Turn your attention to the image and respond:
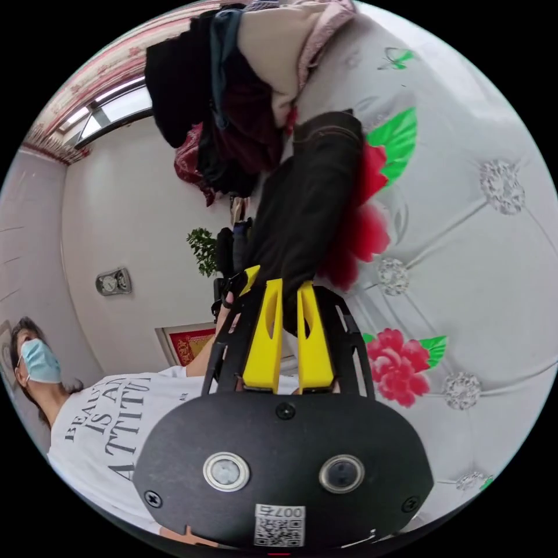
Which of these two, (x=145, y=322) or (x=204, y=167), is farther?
(x=145, y=322)

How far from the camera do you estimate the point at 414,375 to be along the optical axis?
110mm

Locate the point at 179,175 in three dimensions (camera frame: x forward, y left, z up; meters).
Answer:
(1.437, 1.174, 1.279)

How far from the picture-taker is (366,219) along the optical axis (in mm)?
158

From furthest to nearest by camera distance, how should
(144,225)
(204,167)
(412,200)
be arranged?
(144,225) > (204,167) > (412,200)

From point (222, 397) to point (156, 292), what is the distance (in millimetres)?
2245

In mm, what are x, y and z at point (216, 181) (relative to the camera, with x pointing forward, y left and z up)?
(635, 296, 484)

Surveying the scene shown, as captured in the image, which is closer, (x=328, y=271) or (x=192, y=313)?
(x=328, y=271)

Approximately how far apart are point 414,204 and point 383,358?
158mm

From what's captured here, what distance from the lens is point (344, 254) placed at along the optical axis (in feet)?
0.657

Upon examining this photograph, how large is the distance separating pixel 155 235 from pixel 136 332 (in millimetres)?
1352

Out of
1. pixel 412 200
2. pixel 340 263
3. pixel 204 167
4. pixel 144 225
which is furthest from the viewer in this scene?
pixel 144 225

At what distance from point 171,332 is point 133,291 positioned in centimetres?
75.1

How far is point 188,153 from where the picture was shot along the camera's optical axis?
107.2 centimetres

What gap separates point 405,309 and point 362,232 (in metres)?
0.095

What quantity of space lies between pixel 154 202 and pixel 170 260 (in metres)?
0.746

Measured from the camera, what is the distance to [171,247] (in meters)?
1.648

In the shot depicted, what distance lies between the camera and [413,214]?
4.13 inches

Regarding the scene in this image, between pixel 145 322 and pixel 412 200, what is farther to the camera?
pixel 145 322

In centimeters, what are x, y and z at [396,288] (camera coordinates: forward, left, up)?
(13.5, -11.3, -0.3)

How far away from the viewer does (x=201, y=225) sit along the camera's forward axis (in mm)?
1700

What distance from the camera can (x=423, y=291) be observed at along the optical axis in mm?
107

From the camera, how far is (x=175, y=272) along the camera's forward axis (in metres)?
1.724
